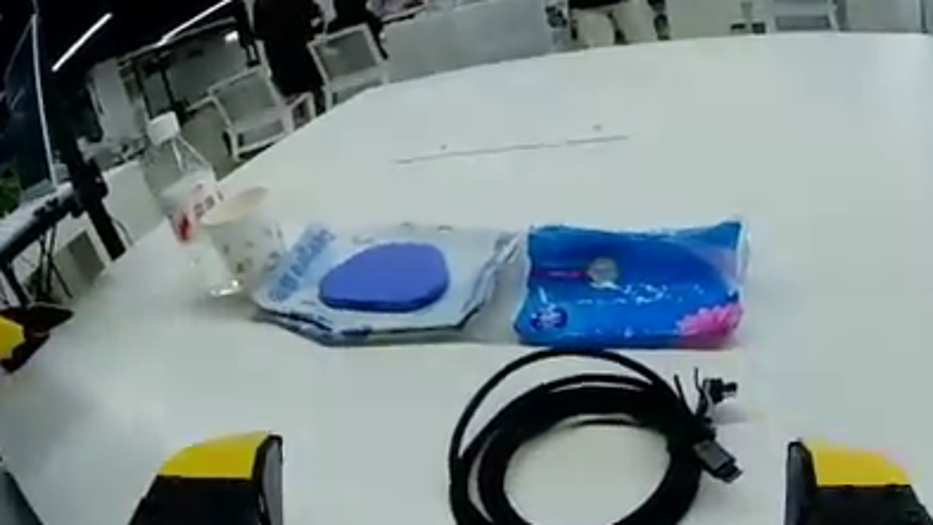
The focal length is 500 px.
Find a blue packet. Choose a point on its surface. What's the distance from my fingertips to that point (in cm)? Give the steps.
Where the fingertips would meet: at (569, 431), depth ≈ 12.8 cm
Blue packet: at (630, 283), depth ≈ 29.2 cm
Forward = object depth - fingertip depth = 29.2 - 12.8 = 16.4 cm
Right of the fingertips ≈ 4.9 cm
Down from the fingertips ≈ -2.2 cm
Distance = sqrt(forward^2 + right^2 + down^2) = sqrt(16.4^2 + 4.9^2 + (-2.2)^2) = 17.3 cm
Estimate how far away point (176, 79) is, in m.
4.16
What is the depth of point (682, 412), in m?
0.20
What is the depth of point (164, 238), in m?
0.62
